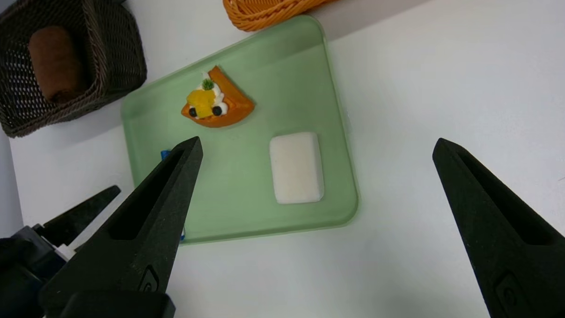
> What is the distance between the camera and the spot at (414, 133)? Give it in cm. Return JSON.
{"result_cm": 33.5}
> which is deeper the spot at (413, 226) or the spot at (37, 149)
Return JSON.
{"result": "spot at (37, 149)"}
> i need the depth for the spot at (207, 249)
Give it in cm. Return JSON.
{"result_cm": 47.5}
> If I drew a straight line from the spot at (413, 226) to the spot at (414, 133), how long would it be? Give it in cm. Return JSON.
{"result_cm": 10.5}
